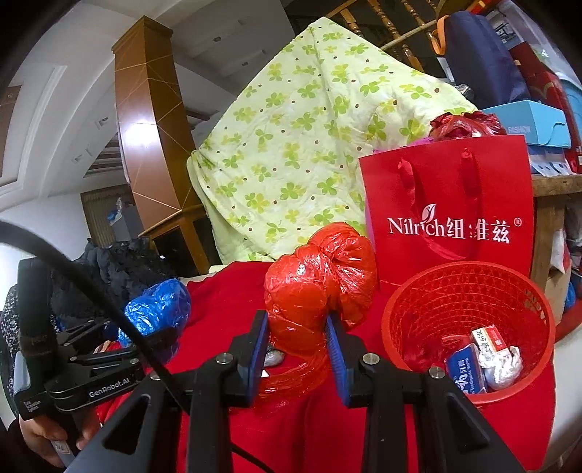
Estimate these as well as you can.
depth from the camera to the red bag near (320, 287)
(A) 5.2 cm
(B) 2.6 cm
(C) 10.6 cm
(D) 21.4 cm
C

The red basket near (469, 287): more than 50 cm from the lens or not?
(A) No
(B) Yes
A

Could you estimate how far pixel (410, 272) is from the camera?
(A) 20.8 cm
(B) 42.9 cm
B

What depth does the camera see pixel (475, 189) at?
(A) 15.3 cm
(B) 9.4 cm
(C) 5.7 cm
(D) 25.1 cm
D

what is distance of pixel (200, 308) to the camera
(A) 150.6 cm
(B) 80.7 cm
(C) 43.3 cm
B

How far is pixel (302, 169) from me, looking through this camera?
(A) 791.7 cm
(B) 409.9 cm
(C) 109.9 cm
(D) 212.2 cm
C

